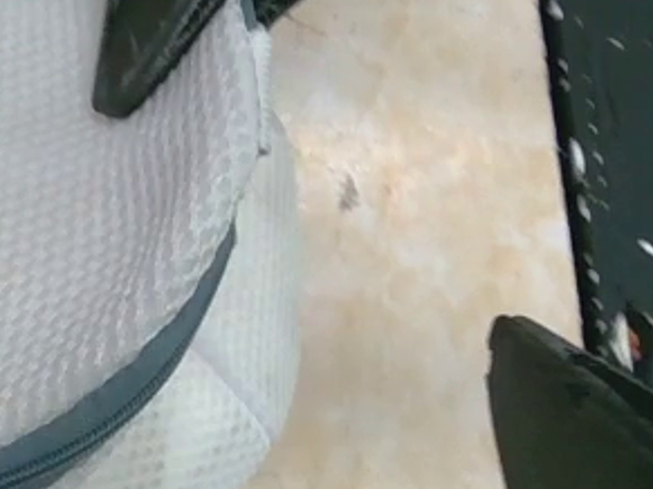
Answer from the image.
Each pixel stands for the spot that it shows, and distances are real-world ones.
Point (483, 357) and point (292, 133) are 0.098 m apart.
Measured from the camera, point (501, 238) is 0.341 m away.
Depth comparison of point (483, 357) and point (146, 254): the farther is point (483, 357).
